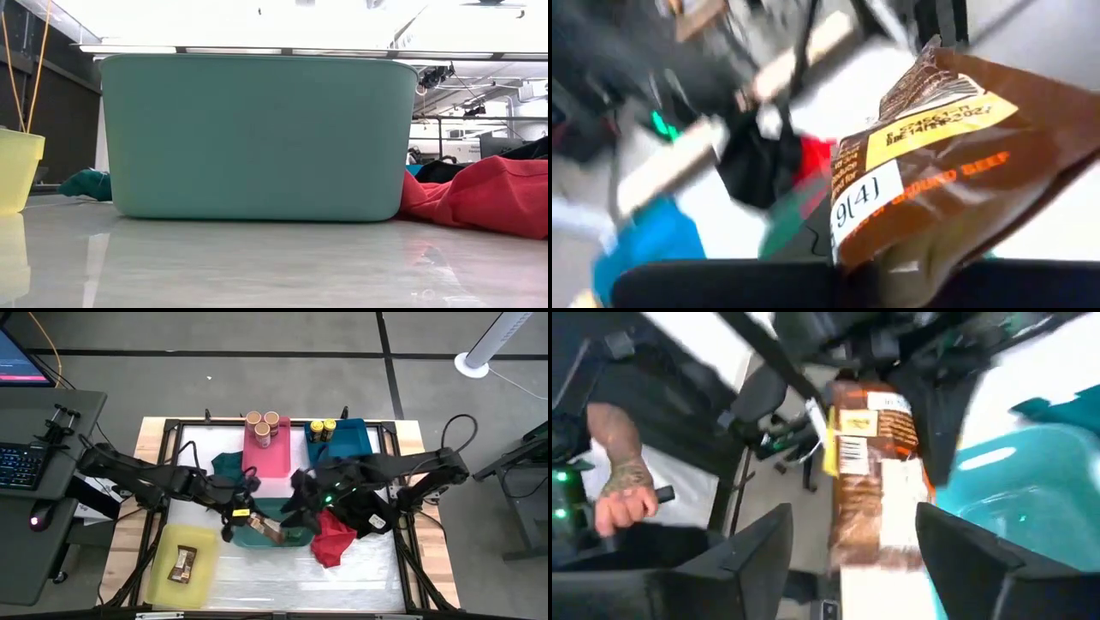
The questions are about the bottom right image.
- Fingertips: closer than 9cm to the packet near <873, 475>? True or false?
- True
